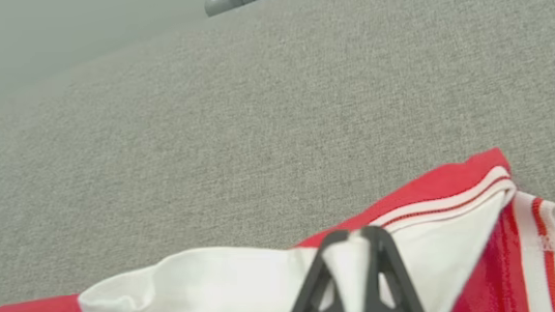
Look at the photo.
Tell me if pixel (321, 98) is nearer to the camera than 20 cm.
No.
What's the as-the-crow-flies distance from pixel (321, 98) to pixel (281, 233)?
About 8.4 cm.
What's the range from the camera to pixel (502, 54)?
About 24.6 cm.
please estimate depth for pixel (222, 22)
About 40.6 cm.
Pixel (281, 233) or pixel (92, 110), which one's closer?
Pixel (281, 233).
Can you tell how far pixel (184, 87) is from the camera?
About 34.7 cm.
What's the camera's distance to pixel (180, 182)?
About 28.2 cm.
